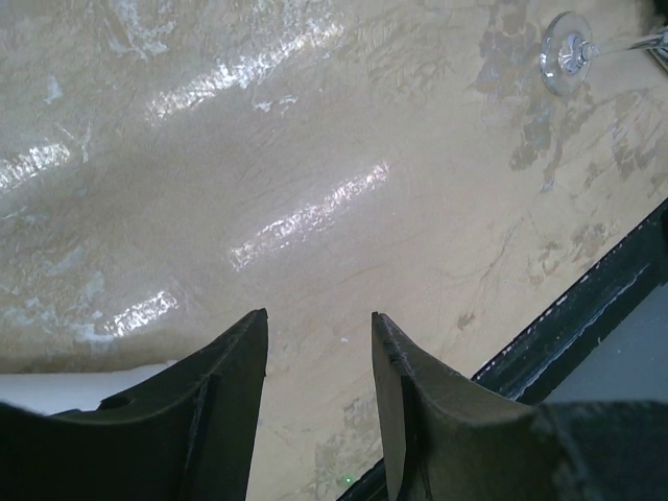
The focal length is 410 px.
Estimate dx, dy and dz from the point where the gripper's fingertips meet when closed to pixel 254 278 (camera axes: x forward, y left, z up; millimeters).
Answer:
(129, 51, 8)

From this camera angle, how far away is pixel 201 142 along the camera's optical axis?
239 mm

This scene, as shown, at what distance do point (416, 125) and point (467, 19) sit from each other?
0.090m

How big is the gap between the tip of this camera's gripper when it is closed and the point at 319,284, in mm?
156

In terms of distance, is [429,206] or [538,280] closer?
[429,206]

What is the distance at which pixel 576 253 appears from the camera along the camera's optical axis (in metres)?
0.460

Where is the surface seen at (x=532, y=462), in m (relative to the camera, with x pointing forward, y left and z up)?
(0.036, -0.017, -0.019)

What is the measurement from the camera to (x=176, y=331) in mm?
260

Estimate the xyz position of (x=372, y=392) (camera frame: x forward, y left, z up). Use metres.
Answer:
(0.359, -0.028, -0.123)

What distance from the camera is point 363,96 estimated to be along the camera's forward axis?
28.2 centimetres

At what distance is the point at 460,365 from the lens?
41.0cm

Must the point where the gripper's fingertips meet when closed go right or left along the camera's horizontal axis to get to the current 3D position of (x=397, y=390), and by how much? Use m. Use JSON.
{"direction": "right", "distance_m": 0.020}

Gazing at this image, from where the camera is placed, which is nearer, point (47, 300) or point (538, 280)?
point (47, 300)

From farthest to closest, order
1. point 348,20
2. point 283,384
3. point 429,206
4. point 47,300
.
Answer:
point 429,206
point 283,384
point 348,20
point 47,300

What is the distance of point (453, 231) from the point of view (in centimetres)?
35.7

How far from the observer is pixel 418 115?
0.308 m

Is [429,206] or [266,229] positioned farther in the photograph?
[429,206]

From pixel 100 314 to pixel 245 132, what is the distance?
0.138m

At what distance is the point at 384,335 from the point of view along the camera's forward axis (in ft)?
0.377

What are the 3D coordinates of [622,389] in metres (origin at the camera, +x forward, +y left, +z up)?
(0.594, -0.416, -0.201)

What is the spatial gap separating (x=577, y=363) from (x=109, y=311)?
52.5 cm

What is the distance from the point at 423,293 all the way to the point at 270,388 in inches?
5.94

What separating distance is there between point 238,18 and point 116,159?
0.106 m

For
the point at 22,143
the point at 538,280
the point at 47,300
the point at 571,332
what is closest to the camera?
the point at 22,143

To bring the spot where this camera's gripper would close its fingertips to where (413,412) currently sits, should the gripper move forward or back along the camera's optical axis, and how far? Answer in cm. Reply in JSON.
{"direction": "back", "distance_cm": 7.7}

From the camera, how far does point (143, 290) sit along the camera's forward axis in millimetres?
244

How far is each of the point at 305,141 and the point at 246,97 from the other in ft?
0.151
